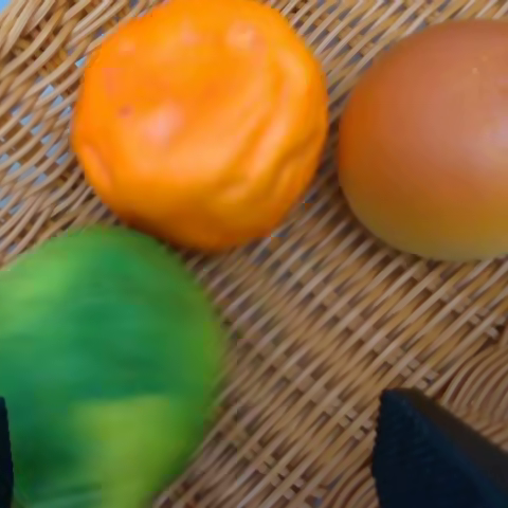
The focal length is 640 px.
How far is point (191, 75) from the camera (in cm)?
16.2
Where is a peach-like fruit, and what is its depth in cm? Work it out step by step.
Position in the image: (429, 144)
Opposite edges: (422, 31), (422, 256)
Apparent size = 256 − 31 = 225 px
Physical size ≈ 5.8 cm
Distance from the camera = focal length × physical size / apparent size = 640 × 5.8 / 225 = 16.5 cm
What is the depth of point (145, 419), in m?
0.13
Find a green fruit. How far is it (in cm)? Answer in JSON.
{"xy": [95, 365], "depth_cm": 13.4}
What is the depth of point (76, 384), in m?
0.13
